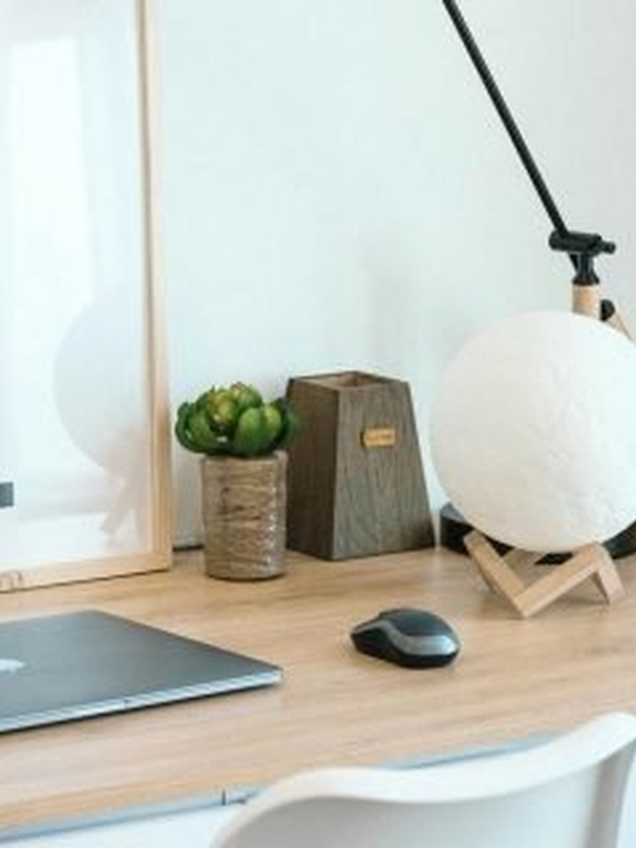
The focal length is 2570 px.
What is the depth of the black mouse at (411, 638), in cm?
204.7
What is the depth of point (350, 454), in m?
2.432
